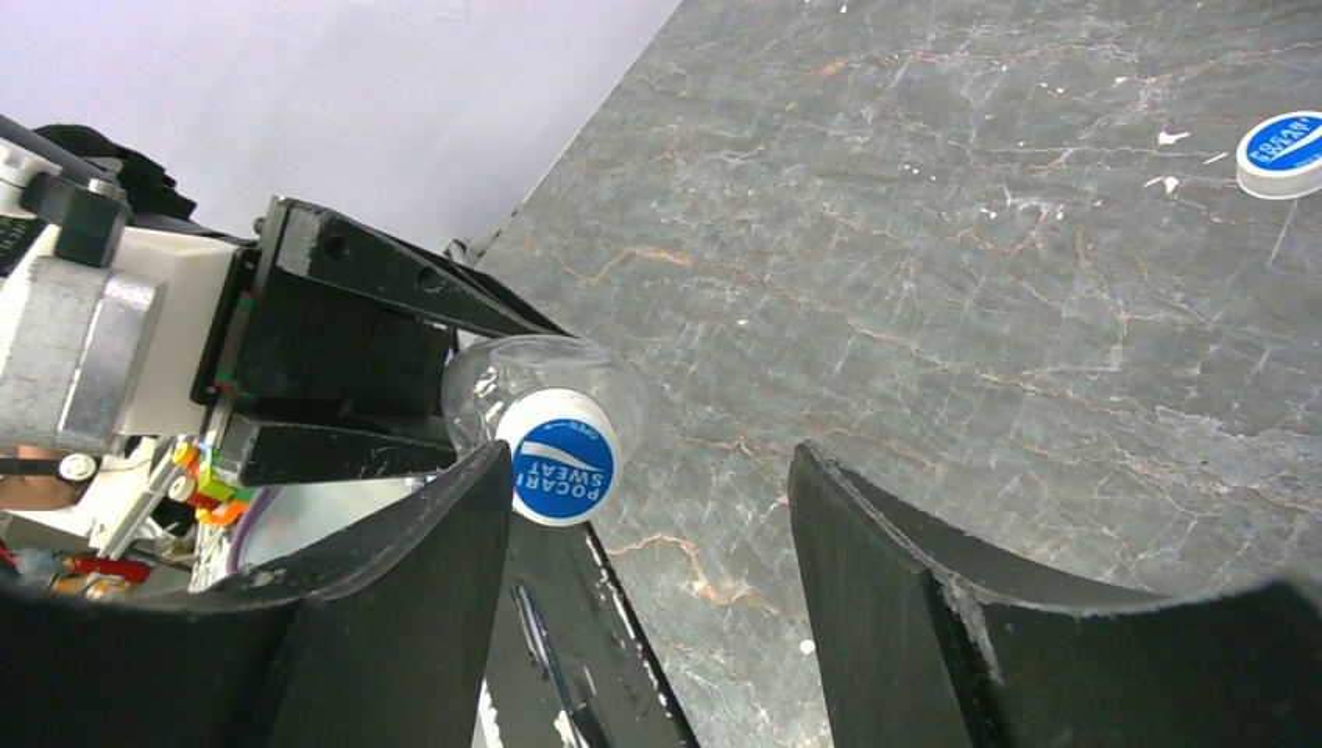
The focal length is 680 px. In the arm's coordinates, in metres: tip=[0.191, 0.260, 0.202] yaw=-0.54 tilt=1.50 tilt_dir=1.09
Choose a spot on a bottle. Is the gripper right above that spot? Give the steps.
Bottle: pixel (576, 440)
Going straight down, the gripper lands at: (951, 620)
Offset right in the image ≈ -0.019 m
Offset up in the image ≈ 0.006 m
Image right, in the arm's axes = (cos(yaw), sin(yaw)) = (cos(-0.54), sin(-0.54)) = (0.858, -0.514)
Image up, in the arm's axes = (-sin(yaw), cos(yaw)) = (0.514, 0.858)
Move = offset right × image right + offset up × image up = -0.019 × (0.858, -0.514) + 0.006 × (0.514, 0.858) = (-0.013, 0.015) m
New position = tip + move = (0.191, 0.260) + (-0.013, 0.015) = (0.178, 0.275) m
Distance to move = √((-0.013)² + 0.015²) = 0.01985 m
Lined up (within 0.02 m)? 0.01985 < 0.02, so yes
